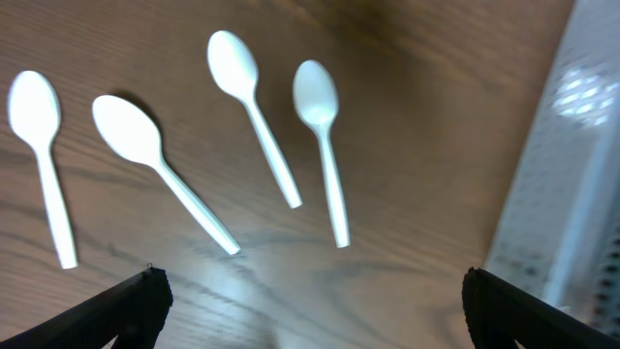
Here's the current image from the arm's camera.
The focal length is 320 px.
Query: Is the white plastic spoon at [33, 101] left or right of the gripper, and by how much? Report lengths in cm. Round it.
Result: That's 23 cm to the left.
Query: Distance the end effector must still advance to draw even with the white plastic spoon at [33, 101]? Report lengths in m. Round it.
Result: Approx. 0.19 m.
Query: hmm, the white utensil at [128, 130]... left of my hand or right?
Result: The answer is left.
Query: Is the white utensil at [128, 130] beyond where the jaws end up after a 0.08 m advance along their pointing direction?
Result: yes
